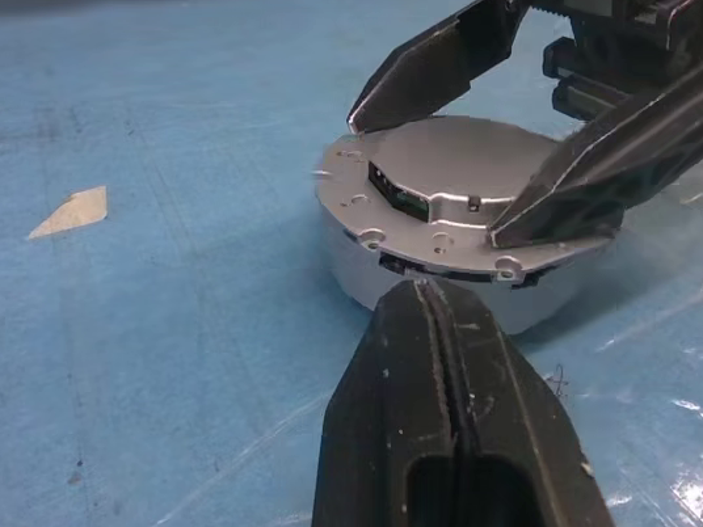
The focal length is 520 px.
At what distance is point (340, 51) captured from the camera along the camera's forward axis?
1.121 ft

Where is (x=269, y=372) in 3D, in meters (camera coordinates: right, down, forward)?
(-0.024, 0.032, 0.151)

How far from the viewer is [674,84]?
0.131 m

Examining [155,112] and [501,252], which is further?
[155,112]

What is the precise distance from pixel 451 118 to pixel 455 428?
137 millimetres

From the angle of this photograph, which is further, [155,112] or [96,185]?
[155,112]

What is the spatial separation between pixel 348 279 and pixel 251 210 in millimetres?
72

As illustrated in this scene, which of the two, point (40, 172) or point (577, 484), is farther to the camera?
point (40, 172)

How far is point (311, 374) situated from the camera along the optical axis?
0.494 feet

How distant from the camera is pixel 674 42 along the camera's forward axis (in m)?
0.132

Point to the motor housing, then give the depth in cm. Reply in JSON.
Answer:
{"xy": [378, 269], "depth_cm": 14.1}

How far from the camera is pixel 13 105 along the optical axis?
0.280 m

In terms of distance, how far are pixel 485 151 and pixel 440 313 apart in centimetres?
9.3

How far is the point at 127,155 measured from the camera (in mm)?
242

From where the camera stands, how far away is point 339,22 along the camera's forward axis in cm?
38.5

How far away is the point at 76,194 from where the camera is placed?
219mm

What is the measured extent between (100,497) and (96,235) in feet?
0.350

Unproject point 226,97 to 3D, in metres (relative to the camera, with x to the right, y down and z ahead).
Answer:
(-0.070, -0.093, 0.288)
